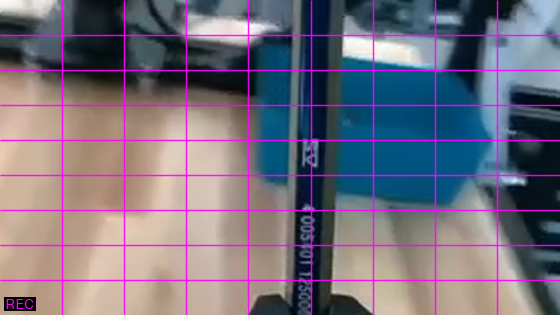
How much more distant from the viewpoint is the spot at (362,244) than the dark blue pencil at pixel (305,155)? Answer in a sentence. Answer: Along the optical axis, the spot at (362,244) lies beyond the dark blue pencil at pixel (305,155) by 402 millimetres.
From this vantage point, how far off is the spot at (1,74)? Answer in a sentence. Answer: The range from the camera to the spot at (1,74) is 606 millimetres.
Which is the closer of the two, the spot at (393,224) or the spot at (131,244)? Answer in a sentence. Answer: Of the spot at (131,244) and the spot at (393,224), the one nearer the lens is the spot at (131,244).
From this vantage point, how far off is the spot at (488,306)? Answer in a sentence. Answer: From where the picture was taken, the spot at (488,306) is about 457 millimetres away.
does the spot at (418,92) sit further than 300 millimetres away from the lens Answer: yes
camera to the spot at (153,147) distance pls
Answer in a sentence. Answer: The distance between the lens and the spot at (153,147) is 550 millimetres.
